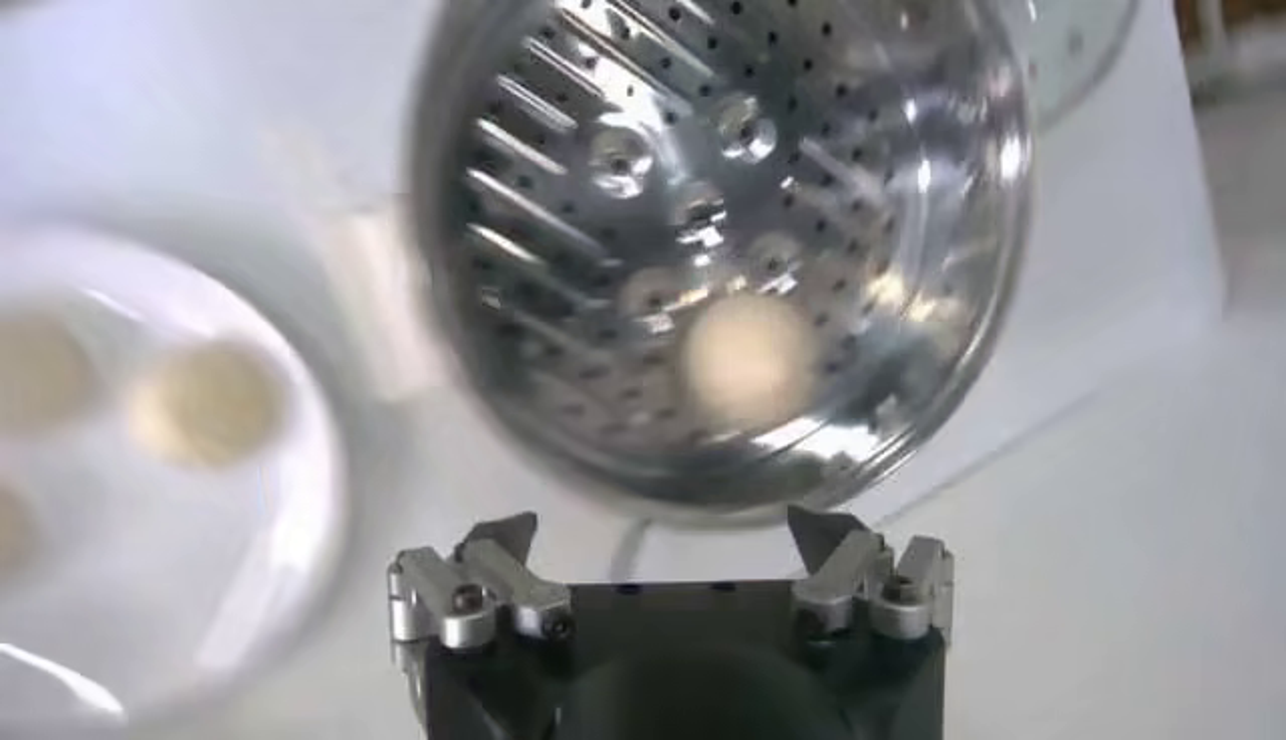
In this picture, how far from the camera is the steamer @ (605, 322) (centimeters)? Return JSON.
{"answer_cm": 35.8}

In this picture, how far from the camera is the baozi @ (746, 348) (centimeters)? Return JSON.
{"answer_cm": 34.7}

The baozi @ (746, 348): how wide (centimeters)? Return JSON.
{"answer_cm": 7.1}

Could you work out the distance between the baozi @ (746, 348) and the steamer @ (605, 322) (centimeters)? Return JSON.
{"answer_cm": 7.6}

